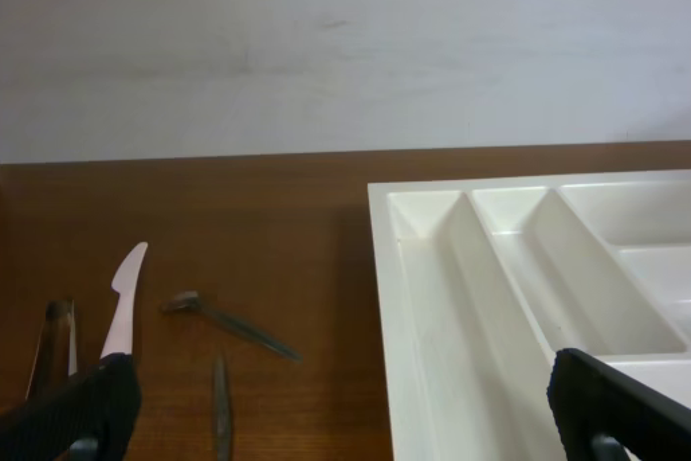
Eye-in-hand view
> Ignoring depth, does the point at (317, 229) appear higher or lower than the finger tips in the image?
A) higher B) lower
A) higher
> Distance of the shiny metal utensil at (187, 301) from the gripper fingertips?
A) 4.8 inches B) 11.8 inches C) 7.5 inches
B) 11.8 inches
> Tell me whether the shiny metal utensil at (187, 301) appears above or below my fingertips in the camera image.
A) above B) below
A) above
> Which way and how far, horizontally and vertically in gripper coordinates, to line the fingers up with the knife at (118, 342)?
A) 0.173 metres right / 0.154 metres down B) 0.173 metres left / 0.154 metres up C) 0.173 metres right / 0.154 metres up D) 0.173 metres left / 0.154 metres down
D) 0.173 metres left / 0.154 metres down
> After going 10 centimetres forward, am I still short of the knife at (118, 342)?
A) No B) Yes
B) Yes
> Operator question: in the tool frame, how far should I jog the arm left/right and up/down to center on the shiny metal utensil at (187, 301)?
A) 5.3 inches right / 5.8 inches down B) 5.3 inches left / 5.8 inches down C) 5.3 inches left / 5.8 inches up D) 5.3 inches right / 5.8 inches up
B) 5.3 inches left / 5.8 inches down
